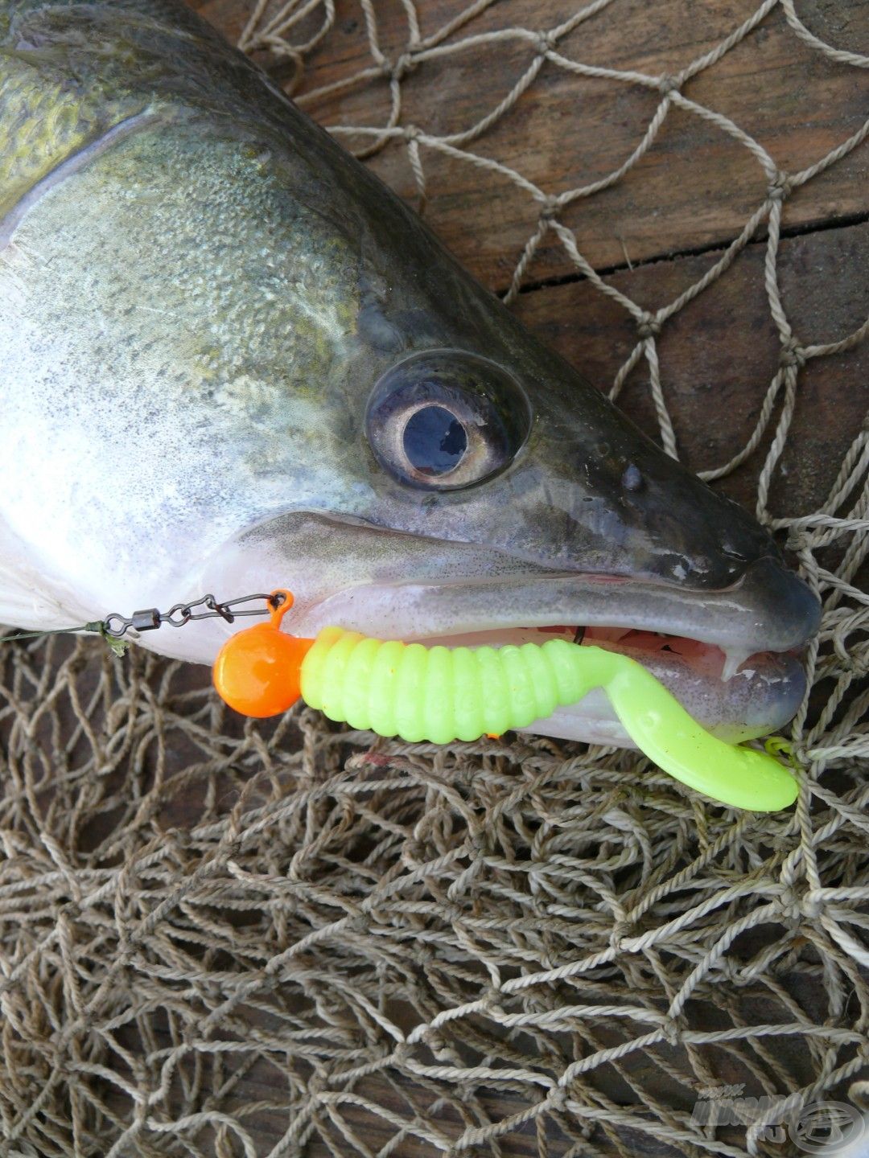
**I'd like the real length of the orange jig head located at x=262, y=666, please. Roughly is fine.**
2 cm.

**Give me the longest visible dimension of the curly tail lure located at x=483, y=697.
A) 11 cm
B) 8 cm**
B)

**What depth does the camera see the curly tail lure located at x=483, y=697 at?
A) 19 cm
B) 40 cm
C) 9 cm**
A)

